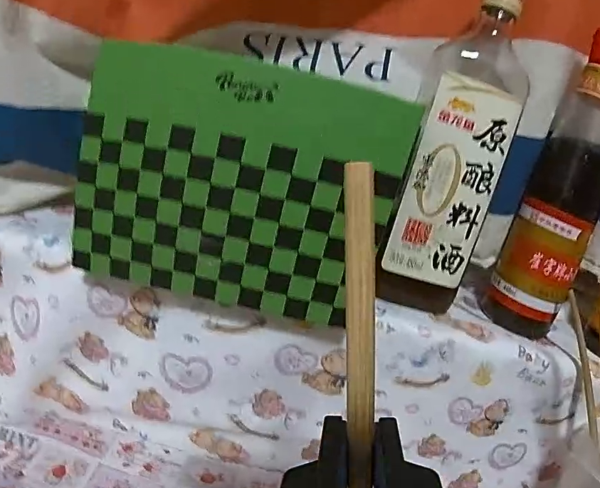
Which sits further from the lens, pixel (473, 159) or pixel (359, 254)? pixel (473, 159)
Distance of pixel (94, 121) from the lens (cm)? 21.4 cm
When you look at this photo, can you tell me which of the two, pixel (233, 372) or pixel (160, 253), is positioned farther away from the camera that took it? pixel (233, 372)
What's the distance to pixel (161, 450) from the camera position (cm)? 29.9 cm
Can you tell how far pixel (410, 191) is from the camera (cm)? 27.9 cm
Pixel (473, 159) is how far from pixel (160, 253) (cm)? 20.1 cm
